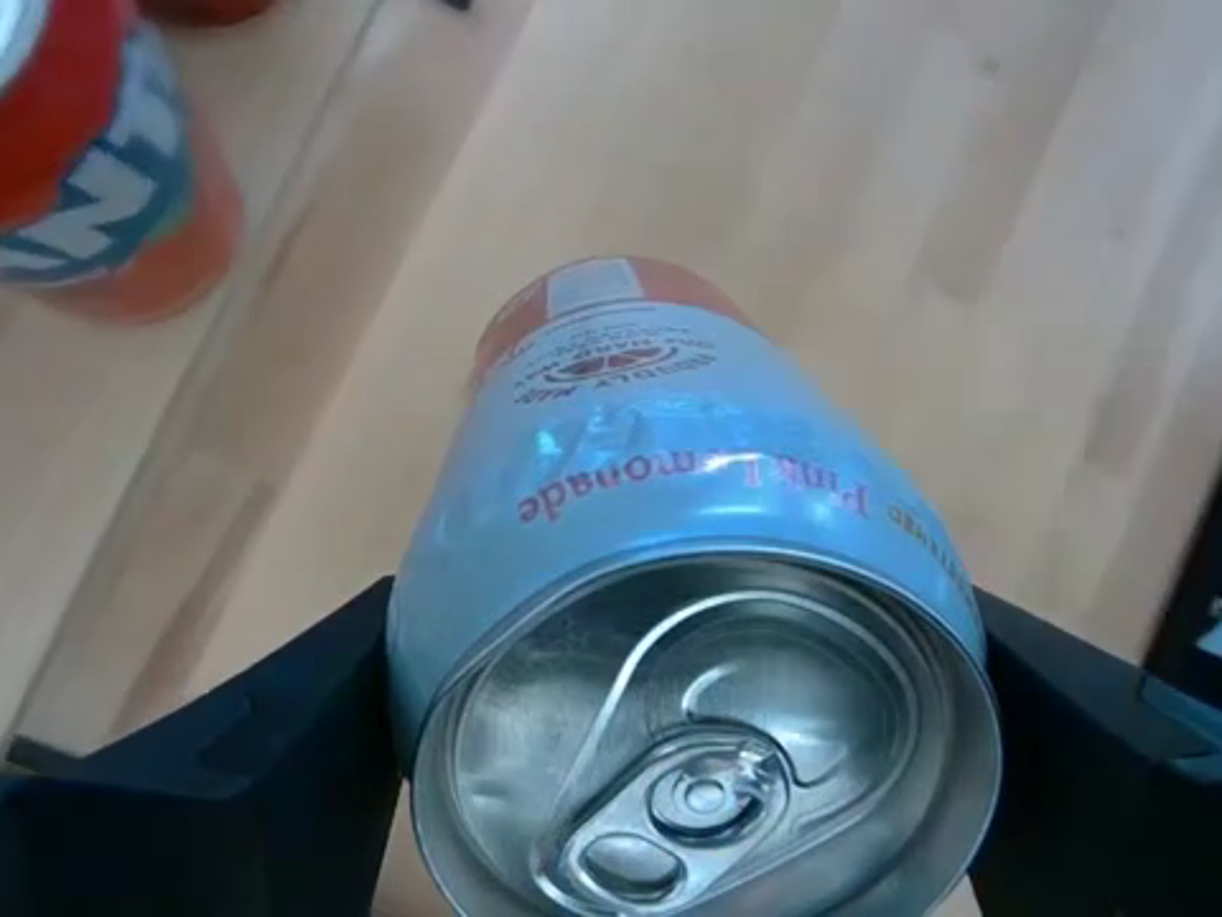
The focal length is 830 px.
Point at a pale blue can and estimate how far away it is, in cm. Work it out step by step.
Location: (696, 666)
Endpoints: (395, 587), (971, 587)
Apparent span = 971 - 395 = 576 px
True span ~ 6.1 cm
Depth = focal length * true span / apparent span = 830 * 6.1 / 576 = 8.8 cm
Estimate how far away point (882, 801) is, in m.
0.089
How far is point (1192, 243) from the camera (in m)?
0.481
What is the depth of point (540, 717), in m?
0.085
